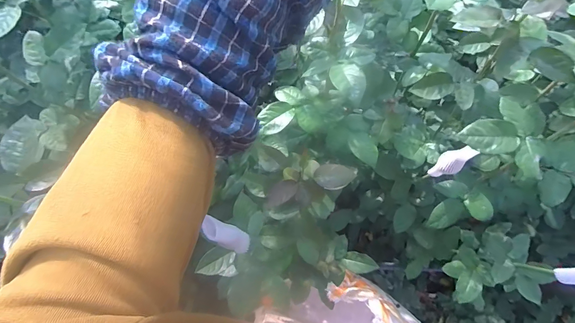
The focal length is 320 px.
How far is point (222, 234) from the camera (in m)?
0.261
